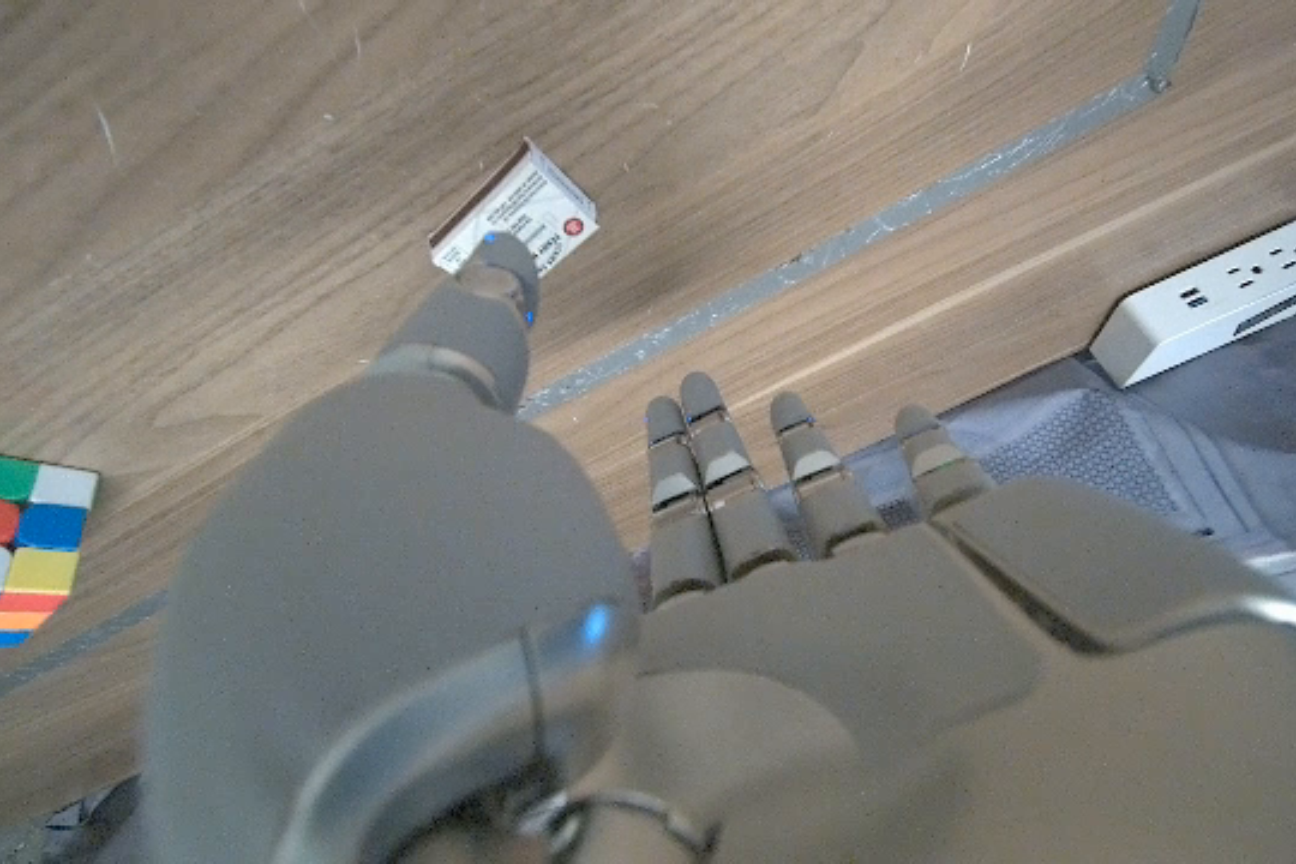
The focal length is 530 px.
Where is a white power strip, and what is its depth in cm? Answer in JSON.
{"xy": [1251, 286], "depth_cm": 38.6}
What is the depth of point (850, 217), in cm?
25.7
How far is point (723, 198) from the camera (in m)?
0.226
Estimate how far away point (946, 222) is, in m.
0.281
